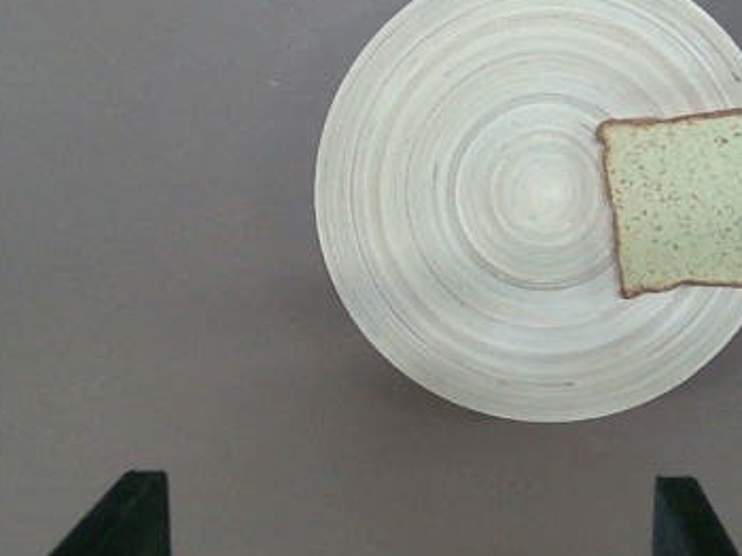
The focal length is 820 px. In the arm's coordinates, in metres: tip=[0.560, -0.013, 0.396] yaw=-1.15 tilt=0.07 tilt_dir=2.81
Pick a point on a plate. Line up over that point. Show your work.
Plate: pixel (463, 213)
Where the gripper would land: (479, 194)
Error right in the picture ≈ -0.011 m
Error up in the picture ≈ -0.013 m
Picture right, in the arm's axes = (cos(yaw), sin(yaw)) = (cos(-1.15), sin(-1.15)) = (0.408, -0.913)
Picture up, in the arm's axes = (-sin(yaw), cos(yaw)) = (0.913, 0.408)
Move = error right × picture right + error up × picture up = -0.011 × (0.408, -0.913) + (-0.013) × (0.913, 0.408) = (-0.016, 0.005) m
Goal = tip + move = (0.560, -0.013) + (-0.016, 0.005) = (0.544, -0.008) m
Distance to move = √((-0.016)² + 0.005²) = 0.017 m
Lined up before moving (within 0.02 m)? 0.017 < 0.02, so yes
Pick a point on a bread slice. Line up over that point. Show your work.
Bread slice: pixel (726, 198)
Where the gripper would land: (479, 194)
Error right in the picture ≈ 0.152 m
Error up in the picture ≈ 0.002 m
Picture right, in the arm's axes = (cos(yaw), sin(yaw)) = (cos(-1.15), sin(-1.15)) = (0.408, -0.913)
Picture up, in the arm's axes = (-sin(yaw), cos(yaw)) = (0.913, 0.408)
Move = error right × picture right + error up × picture up = 0.152 × (0.408, -0.913) + 0.002 × (0.913, 0.408) = (0.064, -0.138) m
Goal = tip + move = (0.560, -0.013) + (0.064, -0.138) = (0.624, -0.151) m
Distance to move = √(0.064² + (-0.138)²) = 0.152 m
Lined up before moving (within 0.02 m)? 0.152 ≥ 0.02, so no
